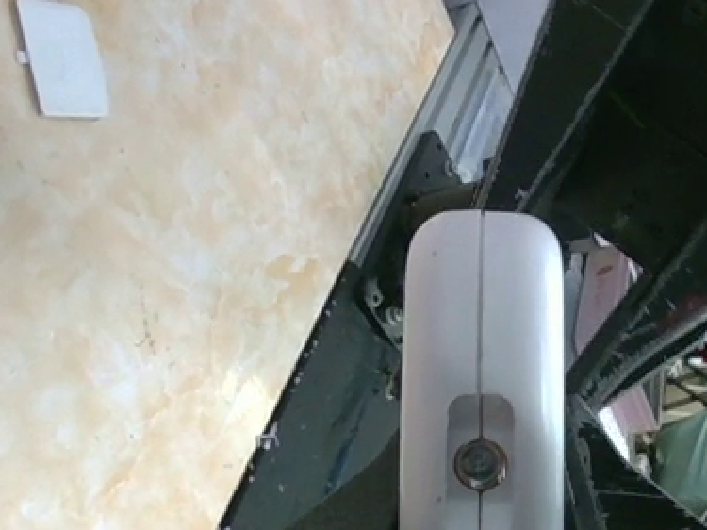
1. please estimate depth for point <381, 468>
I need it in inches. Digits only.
4.3
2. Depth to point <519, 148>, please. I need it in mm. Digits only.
181
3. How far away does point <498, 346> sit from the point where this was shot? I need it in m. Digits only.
0.080
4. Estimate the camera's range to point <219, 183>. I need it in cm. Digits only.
46.0
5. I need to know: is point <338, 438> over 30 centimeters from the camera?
yes
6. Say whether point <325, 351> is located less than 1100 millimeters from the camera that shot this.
yes
